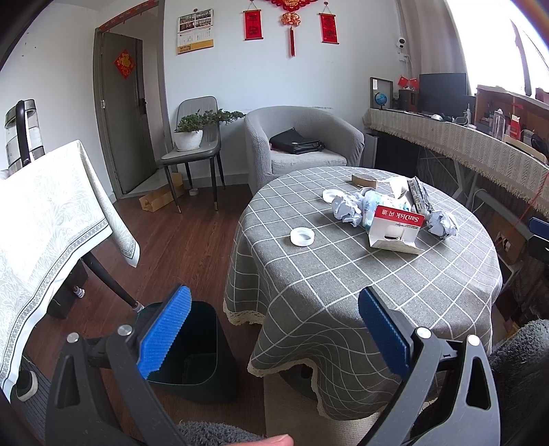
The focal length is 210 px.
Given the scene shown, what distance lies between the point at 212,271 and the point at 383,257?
85.4 centimetres

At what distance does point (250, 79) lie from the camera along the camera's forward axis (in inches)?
54.22

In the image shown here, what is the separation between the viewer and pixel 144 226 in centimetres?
134.1

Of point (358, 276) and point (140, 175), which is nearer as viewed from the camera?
point (358, 276)

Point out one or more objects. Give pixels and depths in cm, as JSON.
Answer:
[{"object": "box", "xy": [396, 228], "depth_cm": 25.3}, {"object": "bin", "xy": [199, 353], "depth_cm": 59.4}, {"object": "cap", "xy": [302, 236], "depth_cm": 28.0}]

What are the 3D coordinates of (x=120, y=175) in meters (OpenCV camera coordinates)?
(-1.714, -0.586, 1.864)

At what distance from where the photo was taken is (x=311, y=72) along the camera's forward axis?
135.5 cm

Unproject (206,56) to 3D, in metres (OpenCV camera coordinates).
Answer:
(-0.540, -1.387, 1.233)

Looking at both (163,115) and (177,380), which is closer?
(177,380)

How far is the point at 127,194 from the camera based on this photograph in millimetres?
1917

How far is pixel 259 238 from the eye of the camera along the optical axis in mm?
280

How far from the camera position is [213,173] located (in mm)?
1361

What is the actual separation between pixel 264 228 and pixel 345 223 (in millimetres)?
121

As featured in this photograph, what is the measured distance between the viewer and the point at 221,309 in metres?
0.78

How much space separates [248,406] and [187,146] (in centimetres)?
151.2

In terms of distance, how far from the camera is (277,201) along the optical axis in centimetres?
37.6

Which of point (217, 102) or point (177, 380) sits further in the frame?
point (217, 102)

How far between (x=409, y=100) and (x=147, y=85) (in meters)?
3.00
